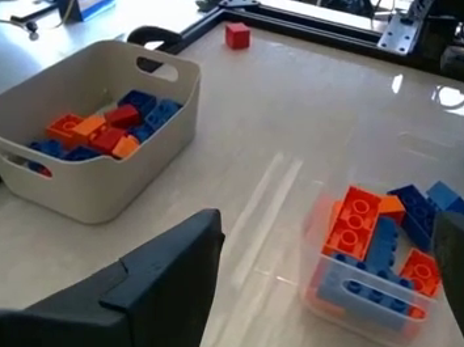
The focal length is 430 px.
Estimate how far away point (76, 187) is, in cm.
34.6
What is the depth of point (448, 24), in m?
0.659
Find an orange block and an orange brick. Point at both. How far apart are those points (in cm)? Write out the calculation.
Orange block: pixel (125, 148), depth ≈ 40.8 cm
Orange brick: pixel (91, 127), depth ≈ 43.5 cm
Difference in the image plane ≈ 5.0 cm
Depth difference = 43.5 - 40.8 = 2.7 cm
Total distance = √(difference in the image plane² + depth difference²) = √(5.0² + 2.7²) = 5.7 cm
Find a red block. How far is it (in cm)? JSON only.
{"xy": [236, 29], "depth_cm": 67.2}
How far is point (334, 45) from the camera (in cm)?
72.2
